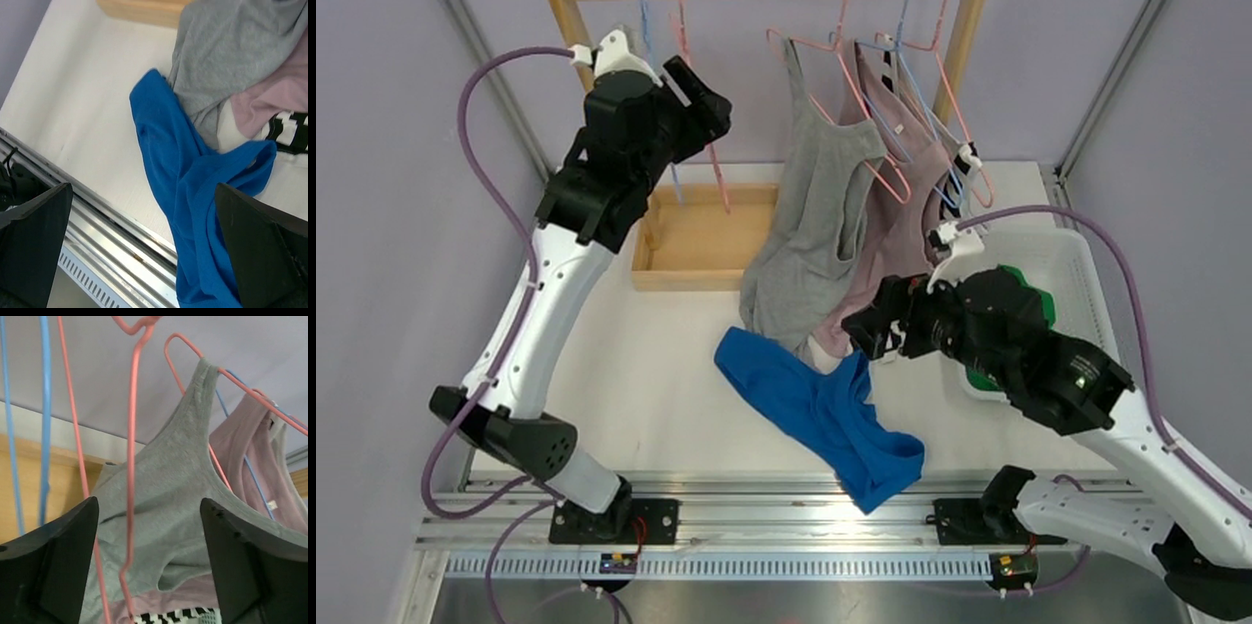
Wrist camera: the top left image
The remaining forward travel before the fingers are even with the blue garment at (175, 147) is 172 mm.
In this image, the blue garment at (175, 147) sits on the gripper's right.
